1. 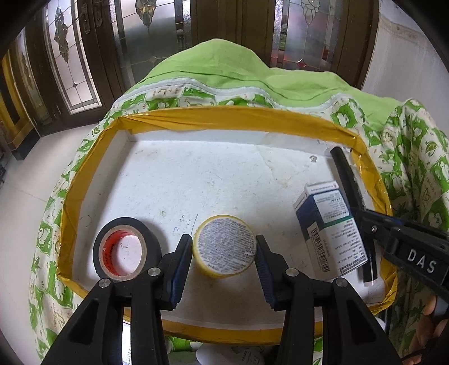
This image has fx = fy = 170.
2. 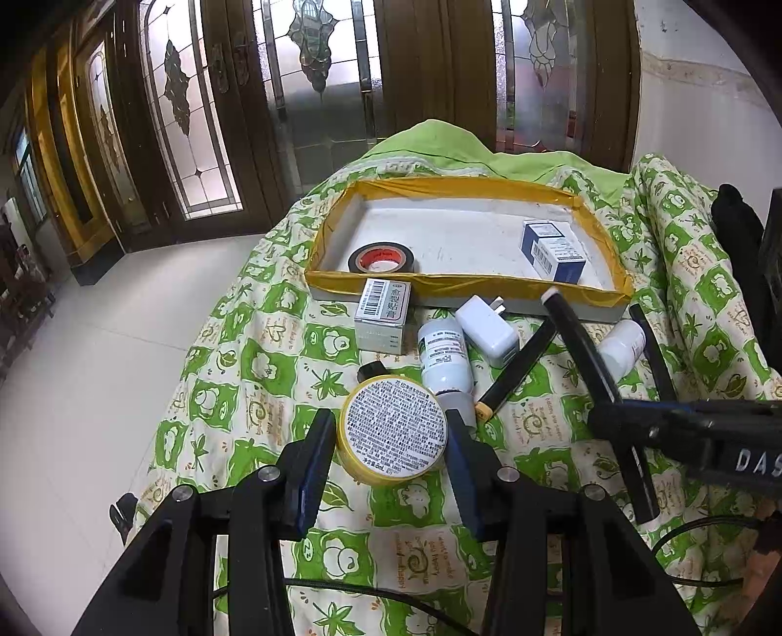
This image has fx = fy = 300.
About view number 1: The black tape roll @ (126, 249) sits 130 millimeters from the camera.
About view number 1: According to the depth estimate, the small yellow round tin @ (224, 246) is 101 millimeters from the camera.
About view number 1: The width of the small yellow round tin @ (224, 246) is 39 millimeters.
